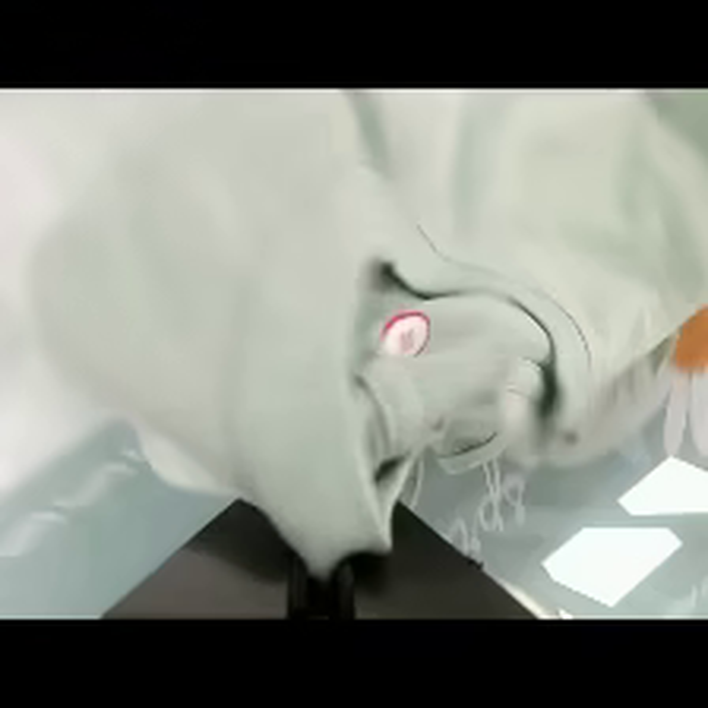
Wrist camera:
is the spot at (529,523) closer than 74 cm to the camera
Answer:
Yep.
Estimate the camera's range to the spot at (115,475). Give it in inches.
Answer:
12.7 in.
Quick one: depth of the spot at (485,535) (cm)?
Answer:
37.1 cm.
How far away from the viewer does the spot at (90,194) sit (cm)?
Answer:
30.3 cm.
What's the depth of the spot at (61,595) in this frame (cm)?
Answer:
31.9 cm.
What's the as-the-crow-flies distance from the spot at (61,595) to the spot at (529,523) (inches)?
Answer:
8.7 in.
